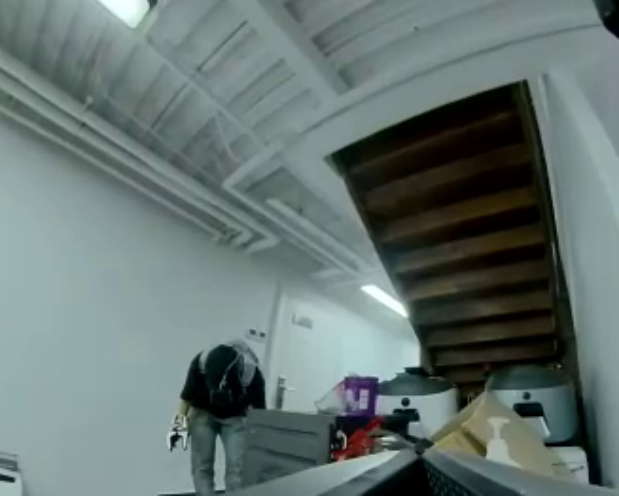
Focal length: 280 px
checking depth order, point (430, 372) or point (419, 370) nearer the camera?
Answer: point (419, 370)
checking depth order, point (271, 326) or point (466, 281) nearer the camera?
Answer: point (466, 281)
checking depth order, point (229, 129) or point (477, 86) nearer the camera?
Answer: point (477, 86)
